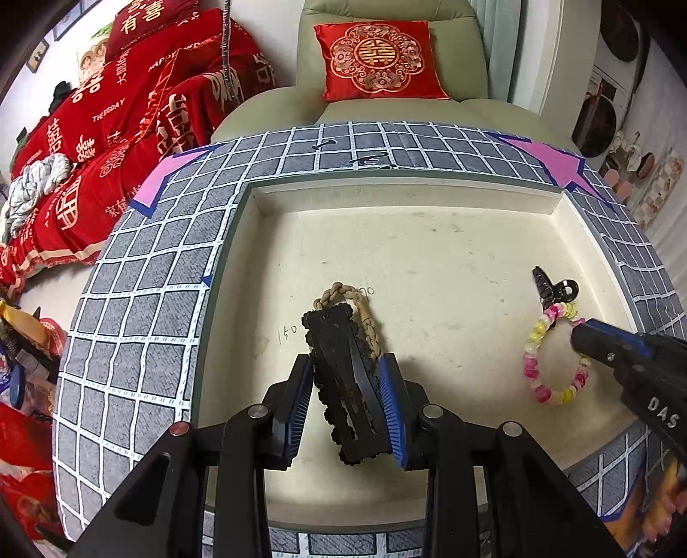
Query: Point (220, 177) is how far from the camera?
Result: 25.6 centimeters
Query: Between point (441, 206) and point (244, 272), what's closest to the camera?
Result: point (244, 272)
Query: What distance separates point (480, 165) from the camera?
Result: 25.1 centimeters
